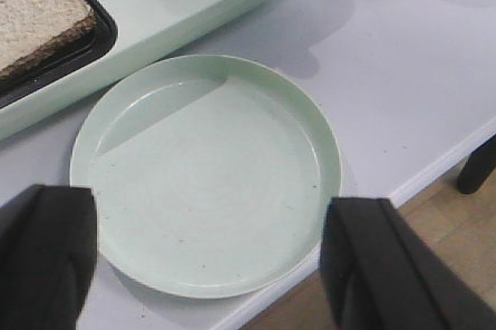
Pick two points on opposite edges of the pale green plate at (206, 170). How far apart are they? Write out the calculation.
Actual size ≈ 18.0 cm
Edge pixels: (161, 61), (257, 289)
Size in the image = √((257 − 161)² + (289 − 61)²) = 247 px
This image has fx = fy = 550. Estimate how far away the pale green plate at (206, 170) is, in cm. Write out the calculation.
Depth = focal length × actual size / size in the image = 550 × 18.0 / 247 = 40.1 cm
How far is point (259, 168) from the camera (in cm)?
38.8
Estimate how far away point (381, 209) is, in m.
0.105
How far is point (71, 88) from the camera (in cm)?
37.2
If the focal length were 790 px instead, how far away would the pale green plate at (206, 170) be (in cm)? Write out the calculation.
Depth = focal length × actual size / size in the image = 790 × 18.0 / 247 = 57.6 cm
